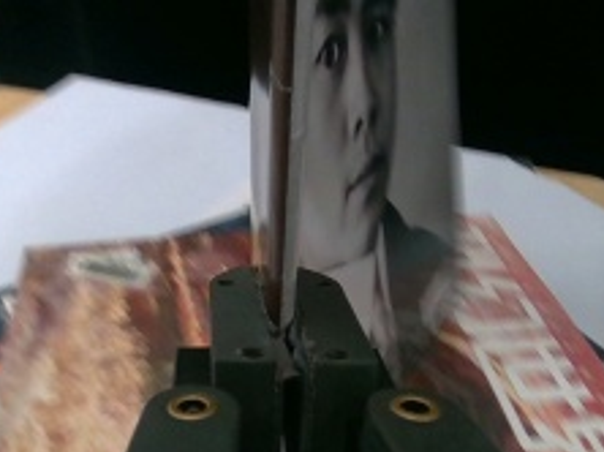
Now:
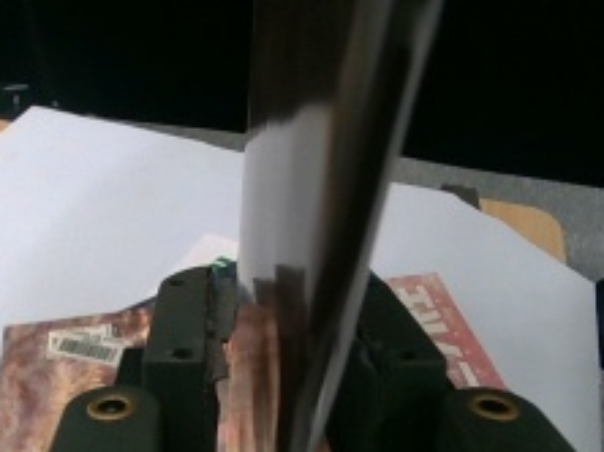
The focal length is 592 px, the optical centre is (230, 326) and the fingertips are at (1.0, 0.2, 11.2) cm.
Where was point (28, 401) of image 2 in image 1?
[44, 315]
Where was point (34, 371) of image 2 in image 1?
[52, 288]
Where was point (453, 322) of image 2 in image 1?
[510, 260]
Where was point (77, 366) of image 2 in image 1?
[98, 284]
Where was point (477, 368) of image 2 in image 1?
[541, 304]
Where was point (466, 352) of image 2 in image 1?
[527, 288]
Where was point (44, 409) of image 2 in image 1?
[60, 321]
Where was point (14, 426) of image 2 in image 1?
[27, 336]
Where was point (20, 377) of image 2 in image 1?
[37, 292]
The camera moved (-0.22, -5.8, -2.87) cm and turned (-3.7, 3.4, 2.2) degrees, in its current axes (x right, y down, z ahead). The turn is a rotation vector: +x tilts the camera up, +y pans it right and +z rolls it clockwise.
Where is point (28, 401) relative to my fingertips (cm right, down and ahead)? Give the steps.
Same point in image 1: (44, 315)
Lens distortion: small
With the camera's turn undone = (44, 315) rotated by (3.7, -3.4, -2.2) degrees = (3, 284)
Disparity in y = 284 - 401 = -117 px
Pixels from centre = 284 - 326 = -42 px
Depth = (focal length · move down - pixels from centre · move ahead) / disparity = (592 · (-5.8) - (-42) · (-2.87)) / (-117) = (-3433.6 - 120.54) / (-117) = -3554.14 / (-117) = 30.4 cm
Right of the camera = (x - centre x) · depth / focal length = (28 - 230) · 30.4 / 592 = -10.4 cm
Down from the camera = (y - centre y) · depth / focal length = (401 - 326) · 30.4 / 592 = 3.9 cm
Offset = (right, down, depth) - fingertips = (-10.4, 3.9, 30.4) - (1.0, 0.2, 11.2) = (-11.4, 3.7, 19.2) cm
If I closed now, would that point be between the fingertips? no
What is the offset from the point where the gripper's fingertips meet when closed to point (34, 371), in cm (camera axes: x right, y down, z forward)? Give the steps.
Same point in image 1: (52, 288)
Lens distortion: small
With the camera's turn undone = (52, 288) rotated by (3.7, -3.4, -2.2) degrees = (10, 256)
Disparity in y = 256 - 371 = -115 px
Pixels from centre = 256 - 326 = -70 px
Depth = (focal length · move down - pixels from centre · move ahead) / disparity = (592 · (-5.8) - (-70) · (-2.87)) / (-115) = (-3433.6 - 200.9) / (-115) = -3634.5 / (-115) = 31.6 cm
Right of the camera = (x - centre x) · depth / focal length = (34 - 230) · 31.6 / 592 = -10.5 cm
Down from the camera = (y - centre y) · depth / focal length = (371 - 326) · 31.6 / 592 = 2.4 cm
Offset = (right, down, depth) - fingertips = (-10.5, 2.4, 31.6) - (1.0, 0.2, 11.2) = (-11.5, 2.2, 20.4) cm
If I closed now, would that point be between the fingertips? no
